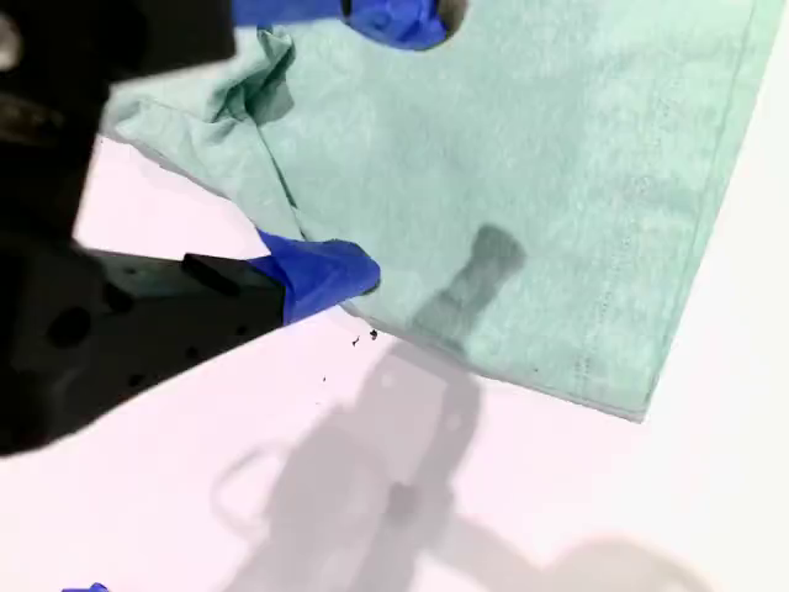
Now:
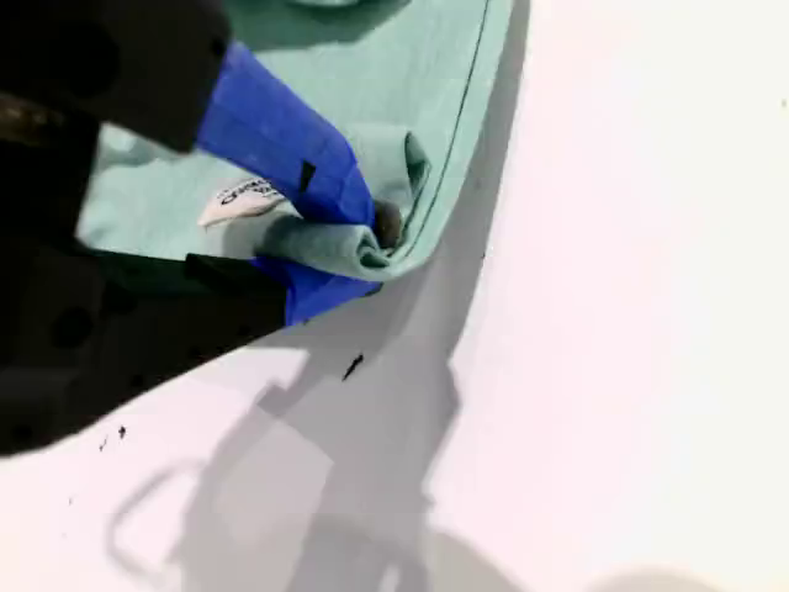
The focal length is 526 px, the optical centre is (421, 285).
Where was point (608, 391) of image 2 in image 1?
out of view
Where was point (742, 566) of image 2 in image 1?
out of view
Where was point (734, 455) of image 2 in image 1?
out of view
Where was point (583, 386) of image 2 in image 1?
out of view
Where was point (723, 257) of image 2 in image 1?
out of view
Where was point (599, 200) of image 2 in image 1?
out of view
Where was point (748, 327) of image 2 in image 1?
out of view
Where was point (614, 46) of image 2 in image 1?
out of view
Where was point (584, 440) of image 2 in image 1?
out of view
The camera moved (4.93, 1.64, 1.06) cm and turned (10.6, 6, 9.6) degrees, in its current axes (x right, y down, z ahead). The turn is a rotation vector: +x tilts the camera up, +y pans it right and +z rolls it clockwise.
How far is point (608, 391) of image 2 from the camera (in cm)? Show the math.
Same point in image 1: out of view, so can't triangulate
Depth by eye ≈ 10.4 cm
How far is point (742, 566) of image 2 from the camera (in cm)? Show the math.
Same point in image 1: out of view, so can't triangulate
Depth by eye ≈ 8.9 cm
